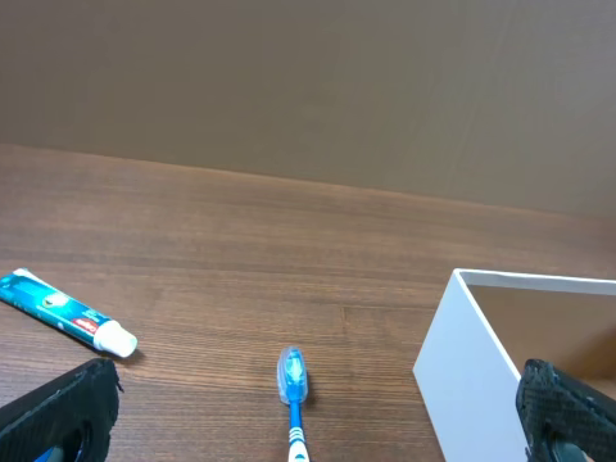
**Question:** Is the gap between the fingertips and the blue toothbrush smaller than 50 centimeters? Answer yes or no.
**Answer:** yes

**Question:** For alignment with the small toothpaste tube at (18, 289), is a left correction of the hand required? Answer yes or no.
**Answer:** yes

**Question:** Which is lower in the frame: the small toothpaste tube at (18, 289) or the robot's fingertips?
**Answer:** the robot's fingertips

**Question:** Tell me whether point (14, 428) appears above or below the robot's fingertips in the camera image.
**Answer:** below

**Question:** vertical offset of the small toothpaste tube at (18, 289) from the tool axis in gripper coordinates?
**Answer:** down 11.0 centimeters

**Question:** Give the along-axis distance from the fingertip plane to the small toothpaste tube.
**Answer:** approximately 19.9 centimeters

